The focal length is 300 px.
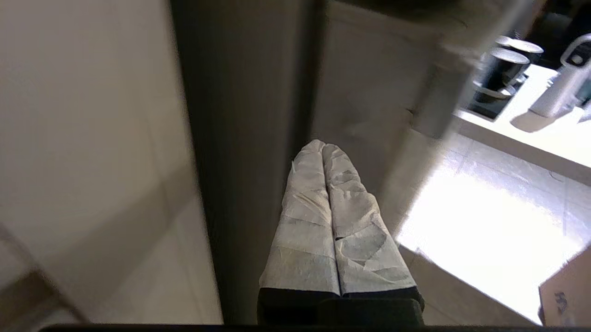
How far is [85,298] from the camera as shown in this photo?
0.153 metres

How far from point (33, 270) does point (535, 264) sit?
1843 millimetres

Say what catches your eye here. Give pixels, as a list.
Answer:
- fridge (249, 161)

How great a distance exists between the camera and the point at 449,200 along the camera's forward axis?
5.403 feet

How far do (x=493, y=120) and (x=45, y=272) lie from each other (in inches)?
33.36

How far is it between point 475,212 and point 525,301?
1.559 ft

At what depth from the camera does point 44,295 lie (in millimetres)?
132

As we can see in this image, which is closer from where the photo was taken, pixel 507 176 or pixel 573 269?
pixel 573 269

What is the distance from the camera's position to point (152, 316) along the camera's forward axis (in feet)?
0.681

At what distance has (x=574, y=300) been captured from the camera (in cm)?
104.9

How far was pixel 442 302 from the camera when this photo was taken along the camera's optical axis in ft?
4.031

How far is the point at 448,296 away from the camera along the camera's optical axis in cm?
125.0

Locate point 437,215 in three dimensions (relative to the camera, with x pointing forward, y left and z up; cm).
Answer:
(156.2, -74.7, -24.5)

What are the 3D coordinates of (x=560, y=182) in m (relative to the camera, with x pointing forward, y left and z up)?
(1.881, -1.685, -0.088)

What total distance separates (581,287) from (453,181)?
2.612 feet

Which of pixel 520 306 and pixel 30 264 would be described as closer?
pixel 30 264

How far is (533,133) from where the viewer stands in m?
0.679

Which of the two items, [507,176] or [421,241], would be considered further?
[507,176]
